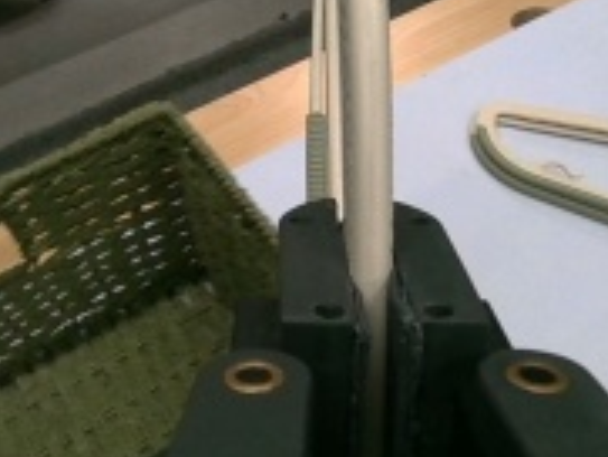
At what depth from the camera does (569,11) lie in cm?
59.0

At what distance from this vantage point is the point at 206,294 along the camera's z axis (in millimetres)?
411

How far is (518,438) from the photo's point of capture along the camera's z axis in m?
0.063

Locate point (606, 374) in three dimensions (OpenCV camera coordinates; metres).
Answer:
(0.152, 0.074, 0.372)

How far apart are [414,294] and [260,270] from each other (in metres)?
0.240

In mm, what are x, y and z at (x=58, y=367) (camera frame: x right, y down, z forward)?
(-130, 74, 382)

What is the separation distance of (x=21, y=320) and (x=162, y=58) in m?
1.348

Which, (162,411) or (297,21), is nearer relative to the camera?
(162,411)

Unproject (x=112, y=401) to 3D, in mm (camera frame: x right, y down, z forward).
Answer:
(-98, 88, 369)

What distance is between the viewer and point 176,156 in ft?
1.171

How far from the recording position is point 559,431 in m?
0.063

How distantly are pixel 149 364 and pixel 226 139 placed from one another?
0.684 feet

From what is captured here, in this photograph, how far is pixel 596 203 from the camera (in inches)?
17.27

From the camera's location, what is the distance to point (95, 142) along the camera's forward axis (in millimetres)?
333

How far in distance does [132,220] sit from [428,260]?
30.2 cm

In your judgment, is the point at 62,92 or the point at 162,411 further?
the point at 62,92

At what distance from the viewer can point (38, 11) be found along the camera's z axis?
180.5 centimetres

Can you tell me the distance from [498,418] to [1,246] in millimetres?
452

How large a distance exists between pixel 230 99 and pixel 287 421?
0.522m

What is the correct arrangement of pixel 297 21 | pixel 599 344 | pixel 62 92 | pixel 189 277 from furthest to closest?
1. pixel 297 21
2. pixel 62 92
3. pixel 189 277
4. pixel 599 344

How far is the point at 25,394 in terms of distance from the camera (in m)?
0.372

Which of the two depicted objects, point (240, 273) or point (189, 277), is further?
point (189, 277)

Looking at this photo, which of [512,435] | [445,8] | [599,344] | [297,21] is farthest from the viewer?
[297,21]
